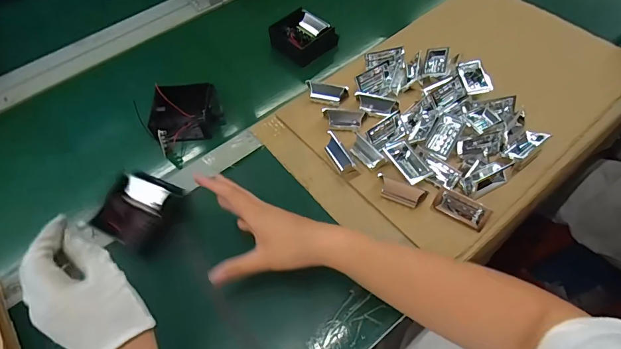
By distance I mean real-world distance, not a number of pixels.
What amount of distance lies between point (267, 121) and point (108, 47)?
372 mm

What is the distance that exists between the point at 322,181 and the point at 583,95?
0.462 meters

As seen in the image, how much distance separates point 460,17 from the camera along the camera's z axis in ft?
2.363

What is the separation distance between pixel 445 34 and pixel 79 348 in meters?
0.749

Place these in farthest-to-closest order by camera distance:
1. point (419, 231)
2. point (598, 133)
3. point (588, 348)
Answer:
1. point (598, 133)
2. point (419, 231)
3. point (588, 348)

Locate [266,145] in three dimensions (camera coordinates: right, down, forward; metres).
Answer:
(-0.065, -0.042, 0.547)

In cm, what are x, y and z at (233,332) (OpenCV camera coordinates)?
(-8.4, 17.3, 40.6)

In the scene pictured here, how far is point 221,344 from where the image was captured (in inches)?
16.04

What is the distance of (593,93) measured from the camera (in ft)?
1.960

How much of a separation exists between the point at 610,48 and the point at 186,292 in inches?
29.10

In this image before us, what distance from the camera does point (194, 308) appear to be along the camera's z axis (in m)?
0.447

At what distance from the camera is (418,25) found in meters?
0.740

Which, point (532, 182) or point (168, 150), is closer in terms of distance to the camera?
point (532, 182)

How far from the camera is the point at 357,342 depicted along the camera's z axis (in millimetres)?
402

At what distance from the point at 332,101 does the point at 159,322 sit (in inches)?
14.86

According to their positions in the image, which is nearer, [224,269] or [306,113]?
[224,269]

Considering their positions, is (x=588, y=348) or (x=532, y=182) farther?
(x=532, y=182)

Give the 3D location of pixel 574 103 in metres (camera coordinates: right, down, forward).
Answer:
(0.431, -0.116, 0.609)

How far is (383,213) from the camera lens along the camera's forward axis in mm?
477

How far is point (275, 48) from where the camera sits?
672 mm

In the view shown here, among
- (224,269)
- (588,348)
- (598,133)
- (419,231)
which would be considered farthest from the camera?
(598,133)

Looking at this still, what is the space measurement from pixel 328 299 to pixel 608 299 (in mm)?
1113

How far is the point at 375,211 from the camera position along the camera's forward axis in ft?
1.572
